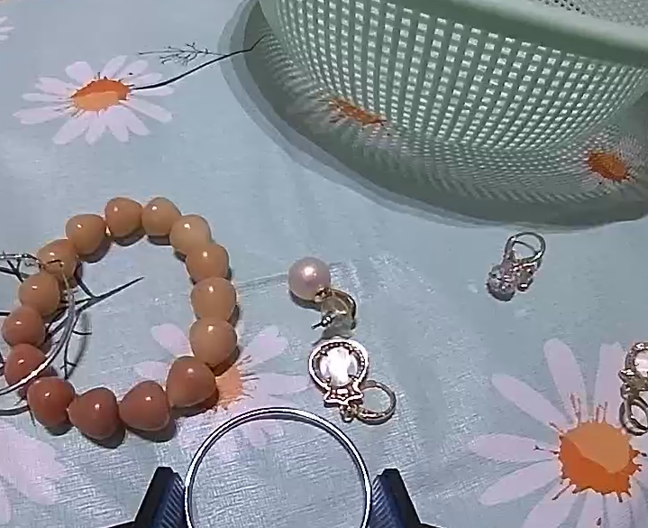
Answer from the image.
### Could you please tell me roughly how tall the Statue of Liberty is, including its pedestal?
It is about 93 metres tall from the ground to the tip of the torch.

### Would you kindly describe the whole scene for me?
Several pieces of jewellery, including a beaded loop, silvery rings and small charms, are spread out on a tablecloth with a daisy pattern. A plastic basket with many small holes stands at the top, and dark gripper tips show at the bottom edge.

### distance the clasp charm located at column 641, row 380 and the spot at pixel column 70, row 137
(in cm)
20.5

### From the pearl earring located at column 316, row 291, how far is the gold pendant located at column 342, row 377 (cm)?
2.6

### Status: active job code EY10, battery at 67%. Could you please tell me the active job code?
EY10

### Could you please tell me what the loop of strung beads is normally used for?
Wearing on the wrist

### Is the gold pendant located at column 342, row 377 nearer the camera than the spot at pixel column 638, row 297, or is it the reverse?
gold pendant located at column 342, row 377

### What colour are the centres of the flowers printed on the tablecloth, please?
Orange

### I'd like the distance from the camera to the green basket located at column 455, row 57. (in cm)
14.5

